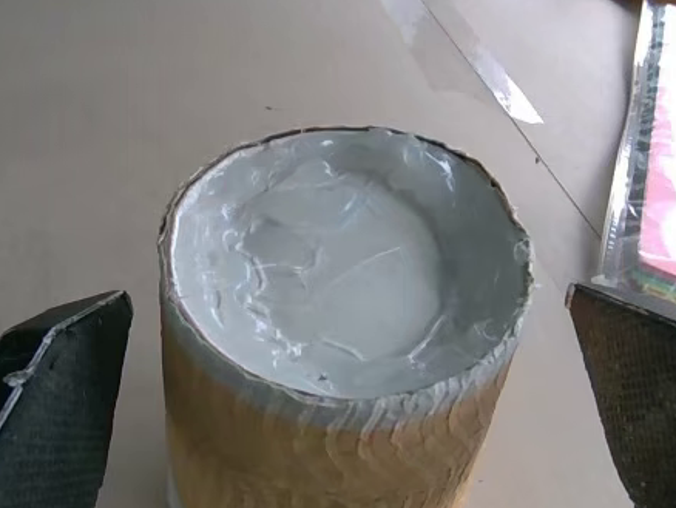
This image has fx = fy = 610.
closer: the spot at (633, 142) or the spot at (337, 286): spot at (337, 286)
point-to-point distance the spot at (633, 142)–the spot at (641, 430) (m): 0.305
dist the spot at (391, 270) to the spot at (337, 286) (m): 0.009
